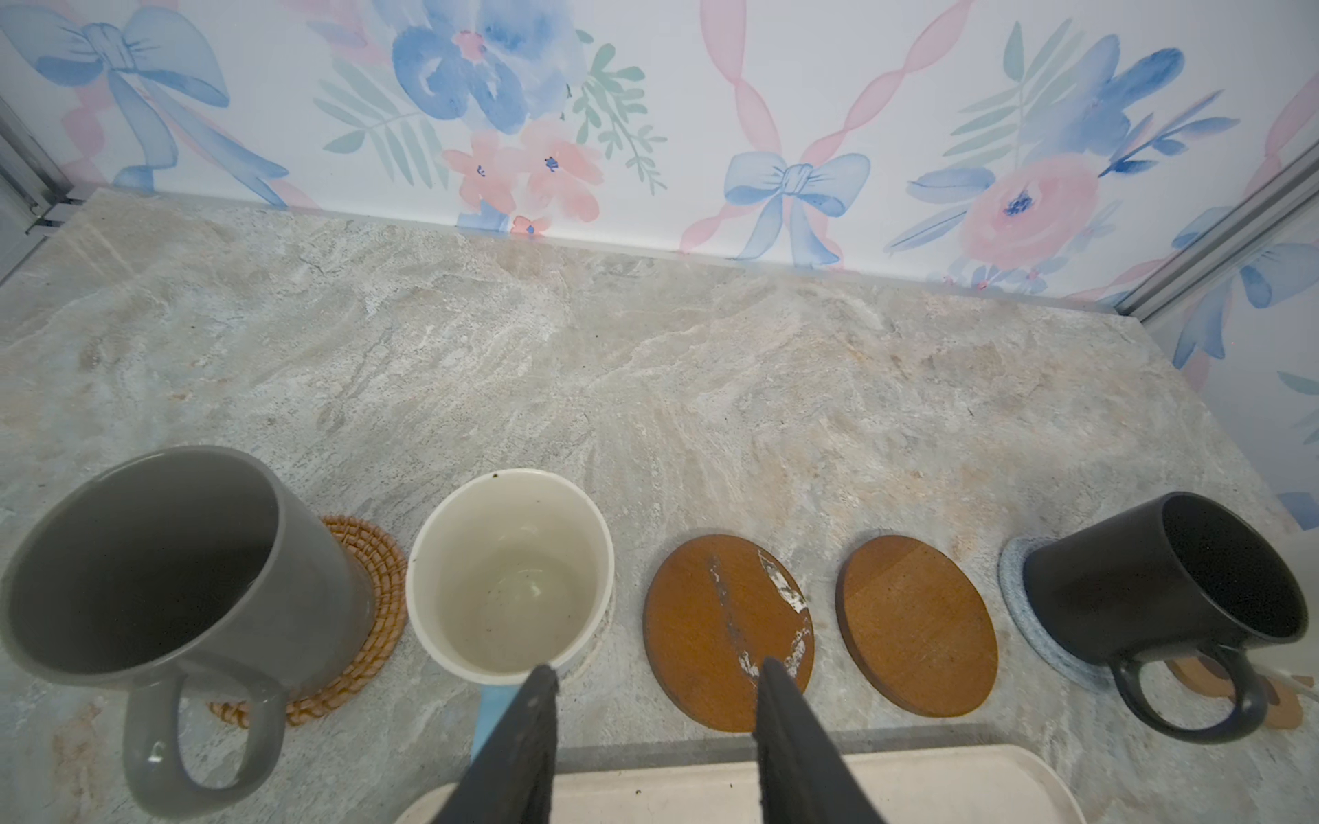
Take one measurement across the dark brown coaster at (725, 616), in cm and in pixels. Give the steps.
Physical size ≈ 10.8 cm
Edge pixels: (658, 682), (792, 579)
Size in pixels = √((792 − 658)² + (682 − 579)²) = 169 px
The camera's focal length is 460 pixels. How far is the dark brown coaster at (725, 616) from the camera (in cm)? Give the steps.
Depth = focal length × physical size ÷ size in pixels = 460 × 10.8 ÷ 169 = 29.4 cm
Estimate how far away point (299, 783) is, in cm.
23.0
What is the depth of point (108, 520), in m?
0.18
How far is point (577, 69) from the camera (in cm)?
38.0
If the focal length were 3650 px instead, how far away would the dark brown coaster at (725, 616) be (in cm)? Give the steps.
Depth = focal length × physical size ÷ size in pixels = 3650 × 10.8 ÷ 169 = 233.3 cm
